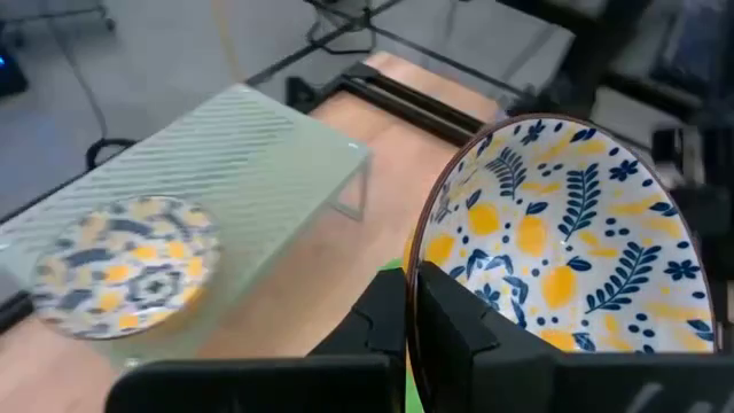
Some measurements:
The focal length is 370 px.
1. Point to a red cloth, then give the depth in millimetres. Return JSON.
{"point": null, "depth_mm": null}
